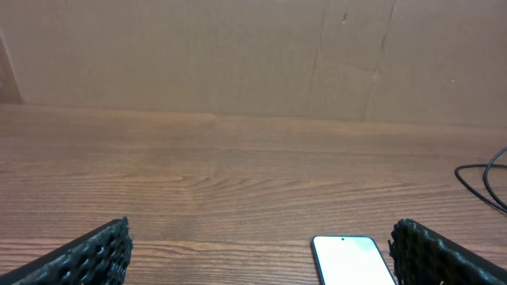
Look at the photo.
> Estimate the sideways and vertical offset of the phone from the gripper's line of sight.
Options: left 4 inches, up 7 inches | right 4 inches, up 7 inches | left 4 inches, down 7 inches | right 4 inches, down 7 inches
right 4 inches, down 7 inches
> How far to go forward till I'm level with the phone?
Options: 3 inches | 5 inches | 8 inches | 12 inches
5 inches
